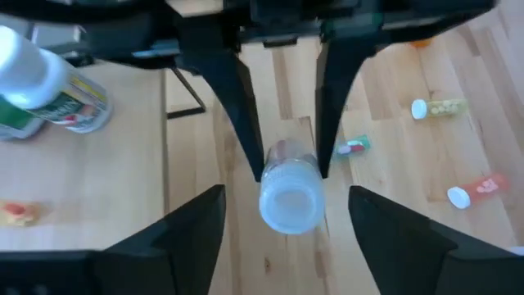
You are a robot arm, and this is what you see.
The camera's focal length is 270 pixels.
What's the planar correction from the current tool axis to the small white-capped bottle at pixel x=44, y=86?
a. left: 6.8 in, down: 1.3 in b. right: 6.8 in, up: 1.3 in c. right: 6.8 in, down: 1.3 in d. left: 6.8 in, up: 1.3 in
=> d.
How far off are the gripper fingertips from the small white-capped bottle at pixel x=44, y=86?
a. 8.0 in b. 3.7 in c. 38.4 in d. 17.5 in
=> a.
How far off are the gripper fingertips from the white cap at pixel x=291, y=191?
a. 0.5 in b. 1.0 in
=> a.
